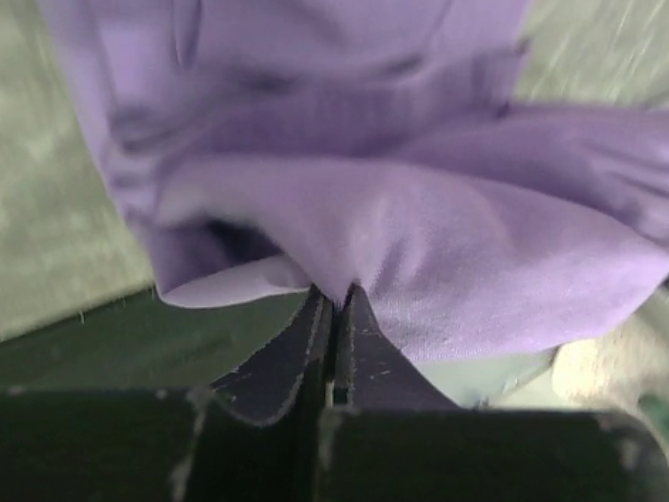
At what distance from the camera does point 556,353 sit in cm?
94.3

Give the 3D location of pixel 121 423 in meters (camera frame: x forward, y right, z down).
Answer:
(0.033, -0.012, 0.010)

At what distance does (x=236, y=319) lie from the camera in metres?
0.343

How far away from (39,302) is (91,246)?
0.117ft

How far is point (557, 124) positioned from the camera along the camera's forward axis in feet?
0.703

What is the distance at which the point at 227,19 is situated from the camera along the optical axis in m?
0.205

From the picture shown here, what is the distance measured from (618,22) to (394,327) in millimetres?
331

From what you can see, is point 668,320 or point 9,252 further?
point 668,320

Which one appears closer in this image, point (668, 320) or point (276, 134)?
point (276, 134)

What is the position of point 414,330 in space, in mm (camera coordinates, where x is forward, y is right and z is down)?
(166, 24, 24)

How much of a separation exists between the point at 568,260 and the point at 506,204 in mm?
28

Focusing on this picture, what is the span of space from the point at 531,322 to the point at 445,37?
0.153 meters

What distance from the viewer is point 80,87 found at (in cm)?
19.4

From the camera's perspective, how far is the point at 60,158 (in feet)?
0.713

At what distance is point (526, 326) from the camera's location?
0.184 meters

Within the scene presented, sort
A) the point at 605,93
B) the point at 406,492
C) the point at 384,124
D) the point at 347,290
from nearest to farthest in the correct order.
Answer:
the point at 406,492 < the point at 347,290 < the point at 384,124 < the point at 605,93

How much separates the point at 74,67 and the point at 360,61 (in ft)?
0.386

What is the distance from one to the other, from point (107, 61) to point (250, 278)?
9.1cm

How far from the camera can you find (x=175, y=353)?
330 millimetres

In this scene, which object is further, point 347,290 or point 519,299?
point 519,299

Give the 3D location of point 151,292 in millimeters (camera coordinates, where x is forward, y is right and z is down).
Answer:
(293, -94, 21)

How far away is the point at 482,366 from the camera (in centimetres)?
73.6

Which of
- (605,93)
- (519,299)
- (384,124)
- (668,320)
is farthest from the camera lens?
(668,320)
